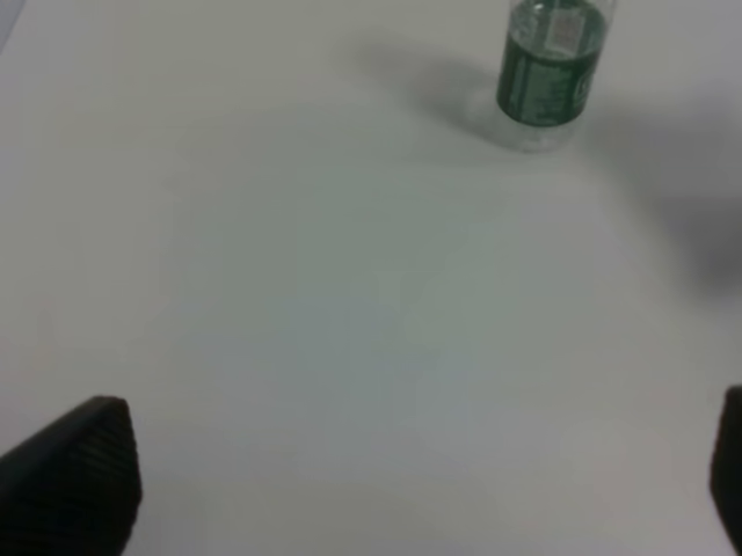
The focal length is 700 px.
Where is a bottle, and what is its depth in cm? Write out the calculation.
Location: (554, 43)
Opposite edges: (502, 65), (591, 79)
Span in pixels = √((591 - 502)² + (79 - 65)²) = 90 px
Physical span ≈ 4.7 cm
Distance = focal length · physical span / span in pixels = 700 · 4.7 / 90 = 36.6 cm
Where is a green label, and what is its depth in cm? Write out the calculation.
Location: (542, 93)
Opposite edges: (500, 77), (588, 91)
Span in pixels = √((588 - 500)² + (91 - 77)²) = 89 px
Physical span ≈ 4.8 cm
Distance = focal length · physical span / span in pixels = 700 · 4.8 / 89 = 37.8 cm
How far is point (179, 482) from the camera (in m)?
0.30
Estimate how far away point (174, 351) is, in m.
0.34
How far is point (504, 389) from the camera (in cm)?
32.9
